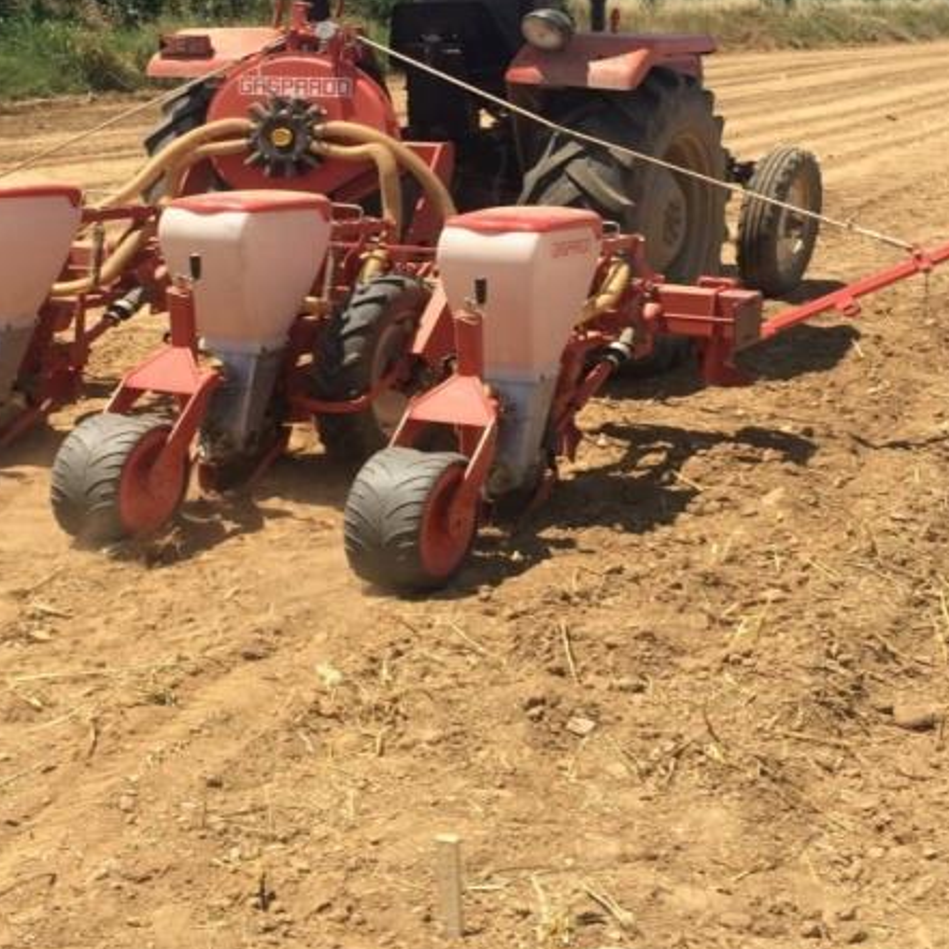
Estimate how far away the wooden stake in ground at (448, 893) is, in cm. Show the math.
Edges: (447, 834), (451, 938)
Physical size ≈ 17.1 cm
Apparent size = √((451 − 447)² + (938 − 834)²) = 104 px
Focal length ≈ 1630 px
Distance = focal length × physical size ÷ apparent size = 1630 × 17.1 ÷ 104 = 268.0 cm
